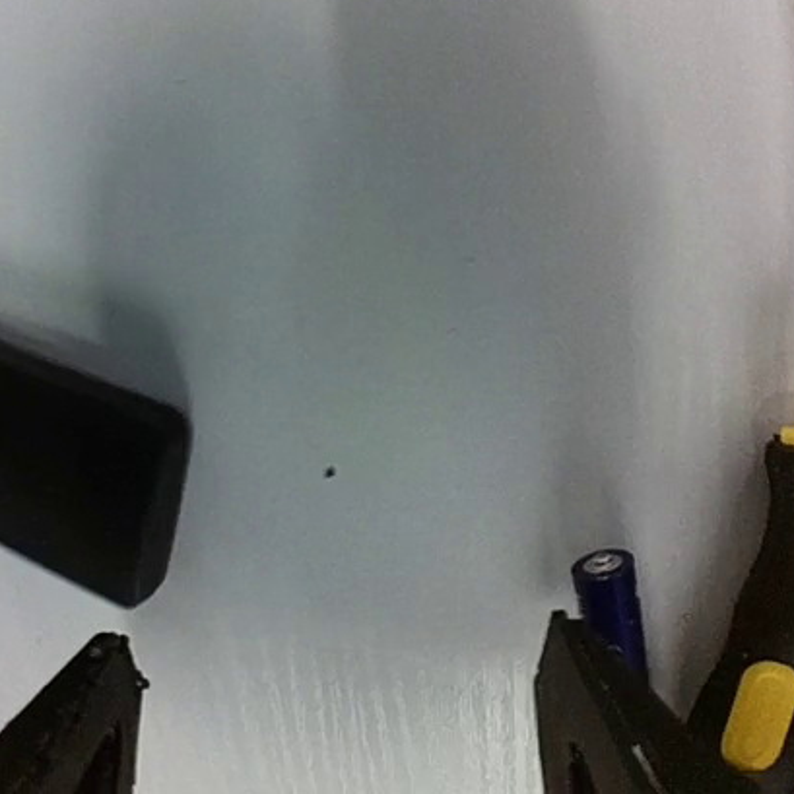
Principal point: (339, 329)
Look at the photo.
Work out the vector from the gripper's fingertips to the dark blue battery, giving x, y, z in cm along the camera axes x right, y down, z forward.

(4.2, -1.2, -0.2)

